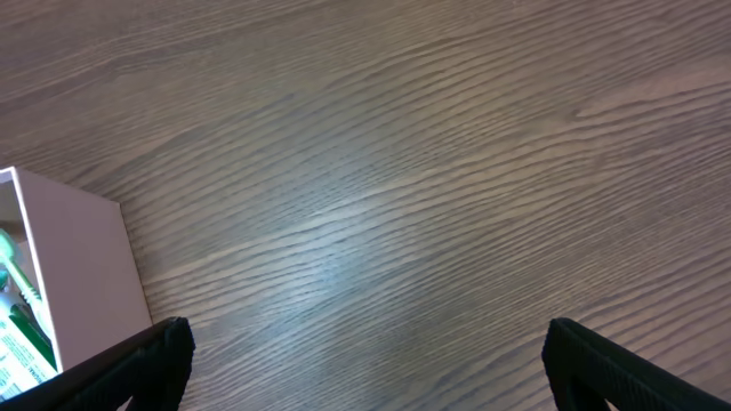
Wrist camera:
[request] How far does the camera sit from point (540, 143)? Answer in centimetres. Roughly is fine. Say it as you would aloud.
[reply] Thirty-five centimetres
[request] Camera-to-point (380, 360) range? Answer in centimetres. Roughly is fine. Say it as you would aloud.
[reply] Thirty centimetres
[request] Report the depth value at point (417, 167). Answer in centimetres. Roughly is fine. Say it as you would aloud.
[reply] Thirty-four centimetres
[request] What's the camera's distance to point (546, 319)? Answer in centimetres. Roughly is fine. Say it as you would aloud.
[reply] Thirty-one centimetres
[request] State how much farther from the camera point (631, 81) is than point (73, 246). Answer in centimetres. Roughly is fine. Say it as you would aloud.
[reply] Twelve centimetres
[request] Distance from point (380, 360) to point (631, 81)? Answer in centimetres. Roughly is fine. Say it as you would aloud.
[reply] Thirty-six centimetres
[request] distance point (417, 167) and point (73, 246)
Answer in centimetres. Roughly is fine. Say it as you would aloud.
[reply] Twenty-seven centimetres
[request] Taking 20 centimetres as the threshold, is point (624, 330) beyond it from the camera? Reply YES or NO.
[reply] YES
